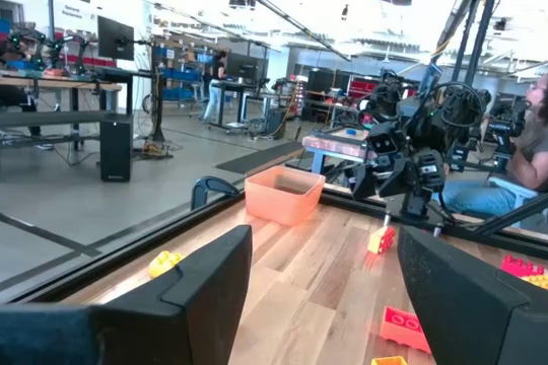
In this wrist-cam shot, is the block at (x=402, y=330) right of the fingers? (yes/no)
yes

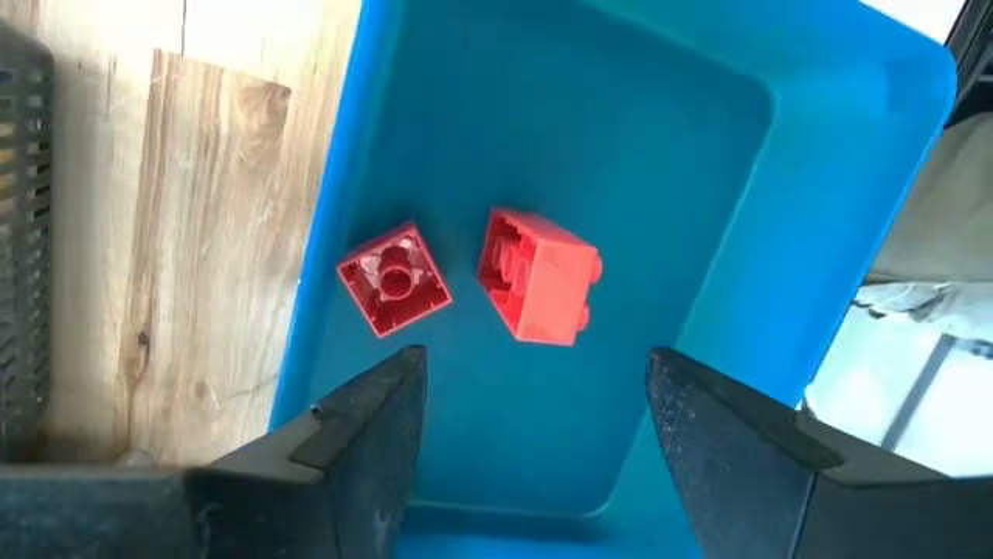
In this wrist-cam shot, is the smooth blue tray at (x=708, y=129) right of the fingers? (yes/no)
yes

